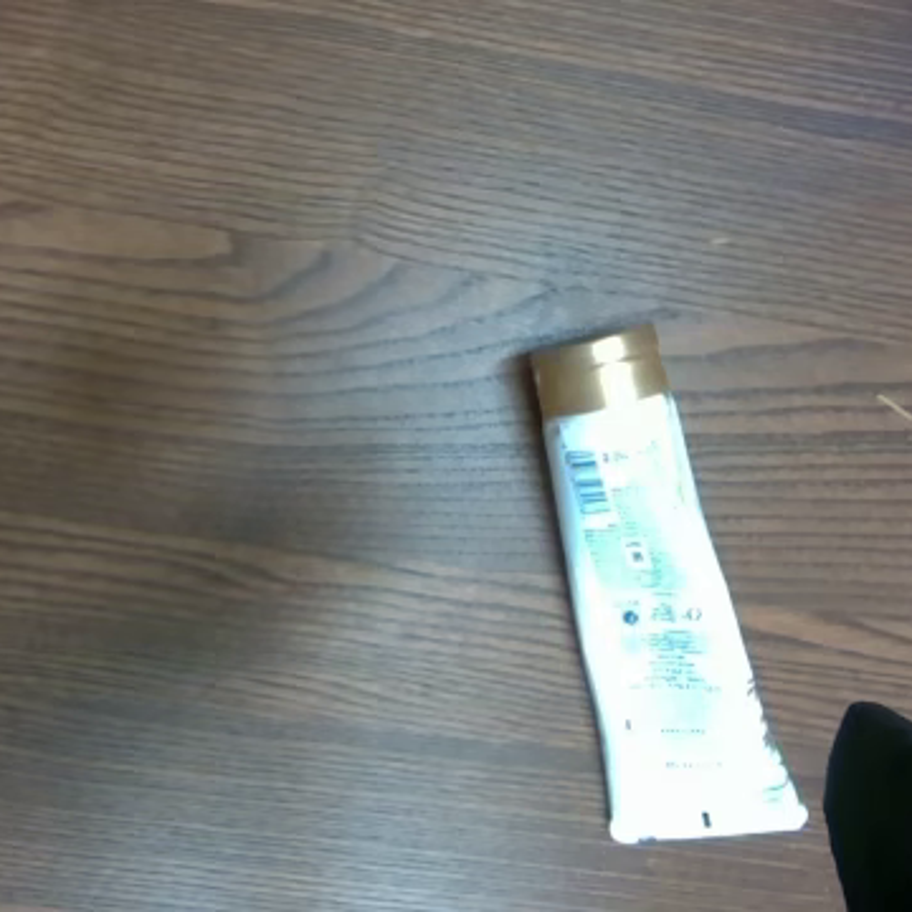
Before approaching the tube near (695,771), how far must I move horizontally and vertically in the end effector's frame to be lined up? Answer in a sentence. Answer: The alignment correction needed for the tube near (695,771) in the gripper's own frame is 4.8 inches right and 6.9 inches down.
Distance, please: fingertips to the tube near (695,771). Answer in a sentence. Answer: The Euclidean distance from the gripper fingertips to the tube is 10.6 inches.
